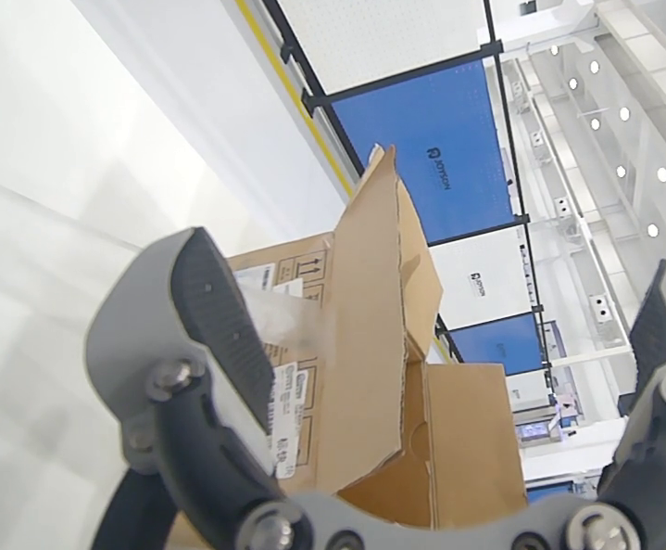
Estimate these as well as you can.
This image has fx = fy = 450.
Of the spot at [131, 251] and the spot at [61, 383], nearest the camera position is the spot at [61, 383].
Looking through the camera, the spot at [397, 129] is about 2.71 metres away.
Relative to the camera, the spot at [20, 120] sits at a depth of 0.36 metres.
